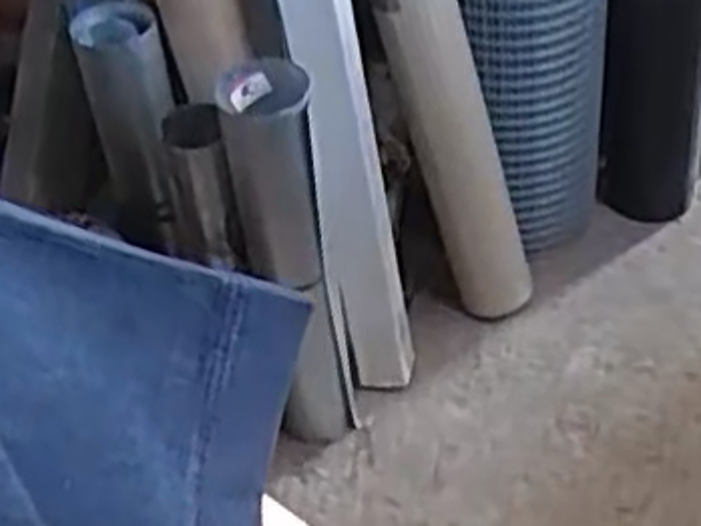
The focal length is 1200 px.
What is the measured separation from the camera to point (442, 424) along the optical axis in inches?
73.14

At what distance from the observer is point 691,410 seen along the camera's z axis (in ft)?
6.00

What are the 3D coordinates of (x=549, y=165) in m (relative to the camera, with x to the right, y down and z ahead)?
(0.337, -0.165, 2.024)

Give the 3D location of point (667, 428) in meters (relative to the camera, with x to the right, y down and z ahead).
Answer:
(0.483, 0.255, 1.813)

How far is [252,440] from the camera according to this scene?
0.923 feet

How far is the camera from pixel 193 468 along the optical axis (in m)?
0.27

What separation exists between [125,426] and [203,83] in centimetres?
139.2

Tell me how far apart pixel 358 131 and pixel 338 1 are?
197 mm

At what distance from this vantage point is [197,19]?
1.61m

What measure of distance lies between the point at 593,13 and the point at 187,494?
72.74 inches

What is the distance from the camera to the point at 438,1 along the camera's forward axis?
5.772 ft

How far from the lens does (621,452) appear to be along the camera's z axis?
179.2 centimetres

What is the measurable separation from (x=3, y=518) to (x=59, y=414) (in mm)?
26

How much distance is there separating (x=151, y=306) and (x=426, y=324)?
1.73m

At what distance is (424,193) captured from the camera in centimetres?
200.2

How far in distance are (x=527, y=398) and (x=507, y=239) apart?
271mm

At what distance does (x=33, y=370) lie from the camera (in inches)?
9.53

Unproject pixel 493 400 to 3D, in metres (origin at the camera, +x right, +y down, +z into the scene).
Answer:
(0.222, 0.213, 1.877)
